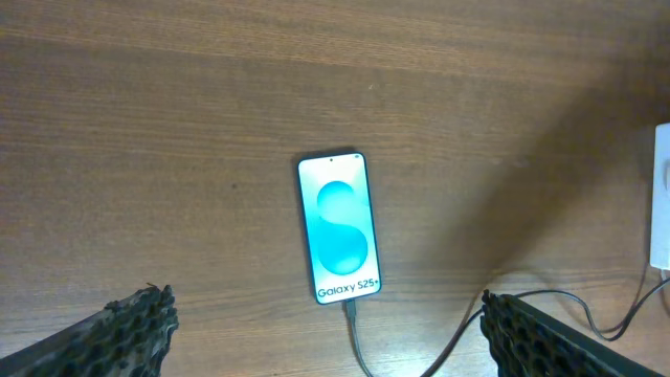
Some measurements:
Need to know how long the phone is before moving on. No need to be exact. Approximately 0.16 metres.
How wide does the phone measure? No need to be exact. Approximately 0.07 metres.
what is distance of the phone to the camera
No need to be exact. Approximately 0.36 metres.
